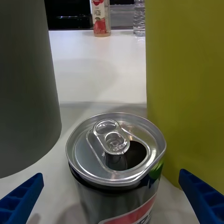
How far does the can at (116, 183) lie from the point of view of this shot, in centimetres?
about 7.9 cm
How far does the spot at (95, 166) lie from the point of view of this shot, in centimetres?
about 8.6 cm
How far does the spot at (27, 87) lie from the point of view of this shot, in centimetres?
about 18.2 cm
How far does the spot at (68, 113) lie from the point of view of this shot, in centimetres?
about 30.5 cm
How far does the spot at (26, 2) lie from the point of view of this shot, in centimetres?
about 15.8 cm
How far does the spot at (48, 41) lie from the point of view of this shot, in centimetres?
about 20.7 cm
